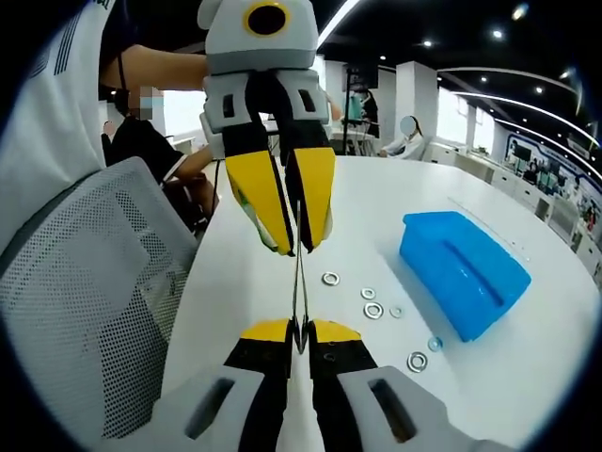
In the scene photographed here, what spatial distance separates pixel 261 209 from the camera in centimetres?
7.8

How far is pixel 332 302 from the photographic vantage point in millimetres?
181

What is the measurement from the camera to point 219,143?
88 mm

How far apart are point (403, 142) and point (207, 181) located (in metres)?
2.087

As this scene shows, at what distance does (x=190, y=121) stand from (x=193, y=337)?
490.4 cm

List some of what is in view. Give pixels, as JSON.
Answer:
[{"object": "tweezers", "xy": [299, 283]}]

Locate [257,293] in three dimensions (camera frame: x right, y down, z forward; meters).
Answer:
(-0.045, 0.063, 0.189)

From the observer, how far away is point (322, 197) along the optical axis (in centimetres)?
8.5

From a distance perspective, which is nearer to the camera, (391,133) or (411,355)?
(411,355)

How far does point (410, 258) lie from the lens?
21.6 centimetres

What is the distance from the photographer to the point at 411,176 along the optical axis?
0.577 m

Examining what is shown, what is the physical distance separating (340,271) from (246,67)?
0.214 metres

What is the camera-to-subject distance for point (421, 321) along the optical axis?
0.498 feet

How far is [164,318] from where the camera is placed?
17.4cm

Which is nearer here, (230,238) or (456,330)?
(456,330)

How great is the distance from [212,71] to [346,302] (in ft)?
0.736

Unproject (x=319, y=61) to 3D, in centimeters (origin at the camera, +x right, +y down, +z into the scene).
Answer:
(35.6, -360.3, 310.1)

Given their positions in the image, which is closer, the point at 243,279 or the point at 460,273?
the point at 460,273
